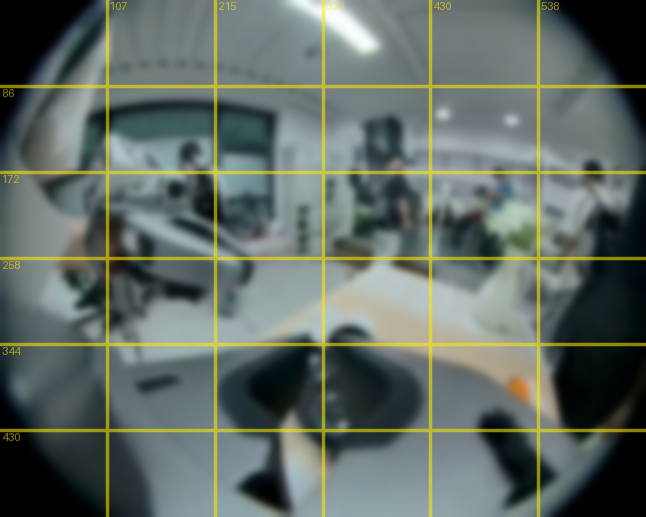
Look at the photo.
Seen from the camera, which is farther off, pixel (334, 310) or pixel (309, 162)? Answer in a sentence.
That's pixel (309, 162).

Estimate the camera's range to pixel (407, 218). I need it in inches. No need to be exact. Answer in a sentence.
The camera is 57 inches from pixel (407, 218).

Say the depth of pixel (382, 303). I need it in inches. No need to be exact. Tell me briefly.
Looks like 14 inches.

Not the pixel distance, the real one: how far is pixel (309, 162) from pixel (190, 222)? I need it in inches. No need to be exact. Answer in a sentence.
I get 94 inches.

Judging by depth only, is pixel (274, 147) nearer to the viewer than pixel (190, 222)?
no

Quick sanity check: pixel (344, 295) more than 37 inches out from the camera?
no

